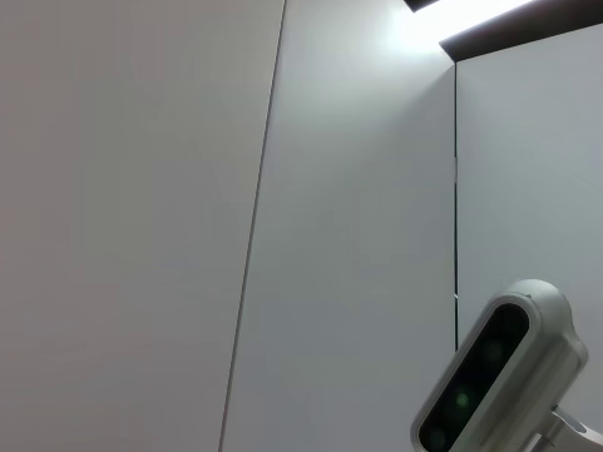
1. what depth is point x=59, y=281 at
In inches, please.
20.8
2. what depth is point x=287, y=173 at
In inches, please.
31.0
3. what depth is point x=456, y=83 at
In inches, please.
48.9
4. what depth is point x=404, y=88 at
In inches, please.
42.4
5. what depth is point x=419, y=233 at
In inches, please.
39.9
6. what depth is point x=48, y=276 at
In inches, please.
20.5
